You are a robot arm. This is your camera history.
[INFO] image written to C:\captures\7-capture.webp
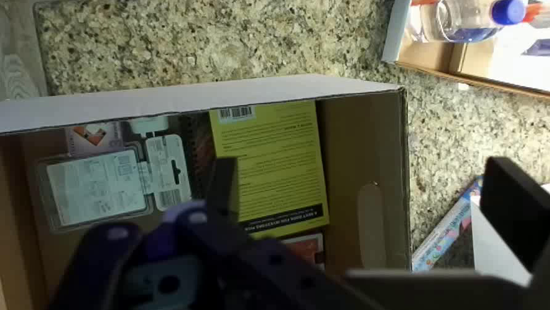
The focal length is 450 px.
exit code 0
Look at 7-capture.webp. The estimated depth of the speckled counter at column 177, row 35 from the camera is 574 mm.
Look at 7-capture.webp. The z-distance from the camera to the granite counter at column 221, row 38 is 589 mm.
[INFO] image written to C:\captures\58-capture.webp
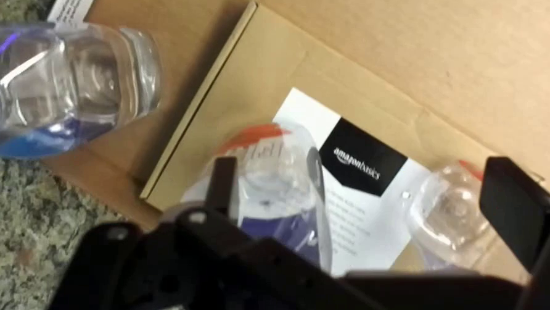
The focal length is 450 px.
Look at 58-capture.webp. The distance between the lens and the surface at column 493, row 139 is 327 mm.
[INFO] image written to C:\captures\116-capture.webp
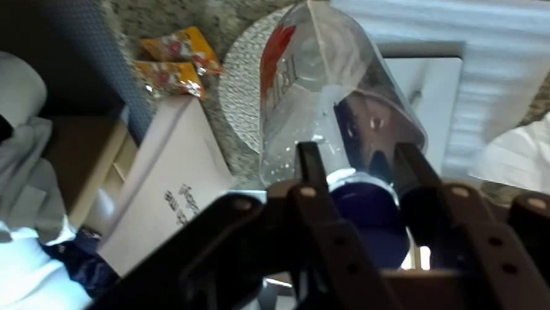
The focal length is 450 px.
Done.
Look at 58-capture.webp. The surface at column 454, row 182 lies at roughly 314 mm from the camera.
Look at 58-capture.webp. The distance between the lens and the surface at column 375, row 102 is 303 mm.
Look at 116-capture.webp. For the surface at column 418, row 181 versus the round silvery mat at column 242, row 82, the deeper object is the round silvery mat at column 242, row 82.
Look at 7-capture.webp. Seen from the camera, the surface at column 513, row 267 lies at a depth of 667 mm.
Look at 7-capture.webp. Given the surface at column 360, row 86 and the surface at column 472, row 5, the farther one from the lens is the surface at column 472, row 5.
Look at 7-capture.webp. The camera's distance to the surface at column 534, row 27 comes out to 641 mm.
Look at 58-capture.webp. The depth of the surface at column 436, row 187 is 315 mm.
